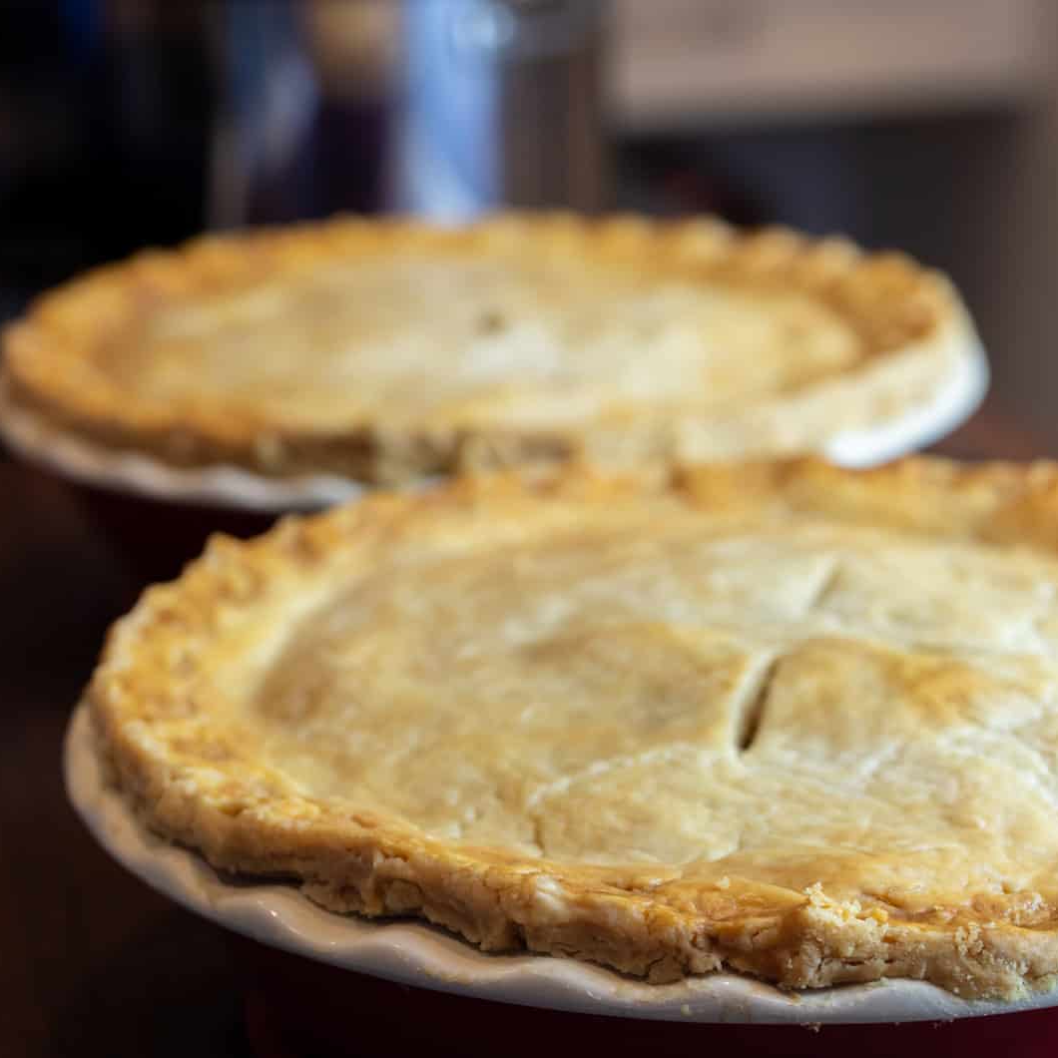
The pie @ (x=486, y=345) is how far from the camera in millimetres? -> About 807 mm
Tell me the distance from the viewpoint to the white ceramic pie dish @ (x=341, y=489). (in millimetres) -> About 714 mm
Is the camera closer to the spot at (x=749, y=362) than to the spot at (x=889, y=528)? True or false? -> False
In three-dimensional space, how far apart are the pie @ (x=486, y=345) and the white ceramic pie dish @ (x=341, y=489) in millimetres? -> About 107 mm
